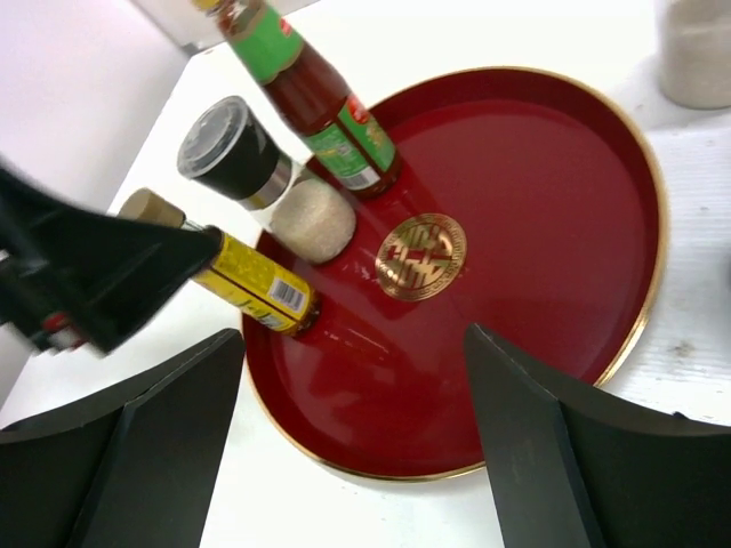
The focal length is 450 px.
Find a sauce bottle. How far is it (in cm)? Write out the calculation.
Position in the image: (311, 96)
Edges: (276, 105), (329, 64)
Size in the image = sqrt((329 - 276)**2 + (105 - 64)**2) = 67 px
True size ~ 4.4 cm
Depth = focal length * true size / size in the image = 450 * 4.4 / 67 = 29.6 cm
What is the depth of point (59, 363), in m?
0.552
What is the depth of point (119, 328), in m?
0.212
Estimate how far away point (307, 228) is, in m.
0.335
